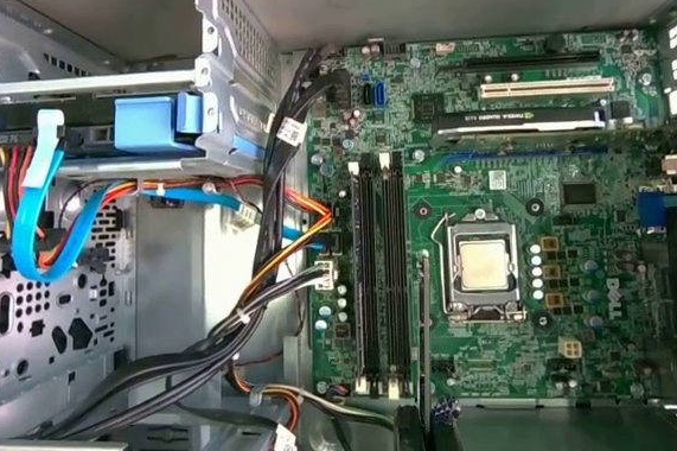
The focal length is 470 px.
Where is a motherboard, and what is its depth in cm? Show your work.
Position in the image: (483, 169)
Endpoints: (504, 39), (510, 398)
Size in the image = sqrt((510 - 504)^2 + (398 - 39)^2) = 359 px
Actual size: about 22.9 cm
Depth = focal length * actual size / size in the image = 470 * 22.9 / 359 = 30.0 cm
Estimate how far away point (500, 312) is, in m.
0.295
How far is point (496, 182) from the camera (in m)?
0.302
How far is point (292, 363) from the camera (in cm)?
30.0
